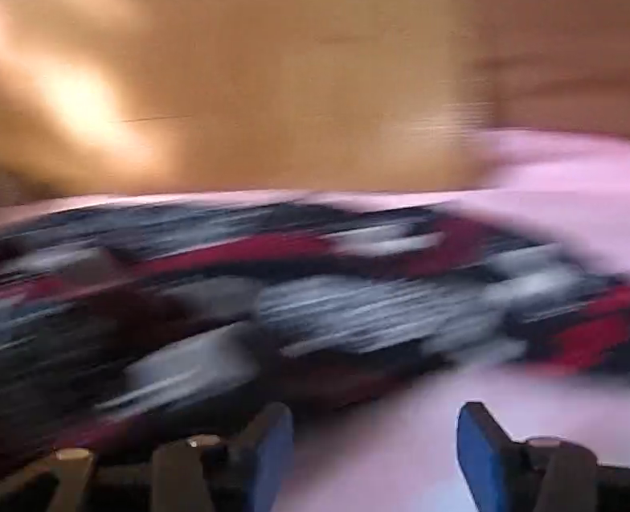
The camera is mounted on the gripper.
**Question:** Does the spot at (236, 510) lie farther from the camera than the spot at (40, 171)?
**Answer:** nope

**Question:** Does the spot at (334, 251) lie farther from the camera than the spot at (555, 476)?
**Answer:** yep

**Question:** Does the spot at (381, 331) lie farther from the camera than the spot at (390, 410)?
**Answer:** yep

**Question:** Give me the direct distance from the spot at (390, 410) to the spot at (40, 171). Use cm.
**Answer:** roughly 49.6 centimetres

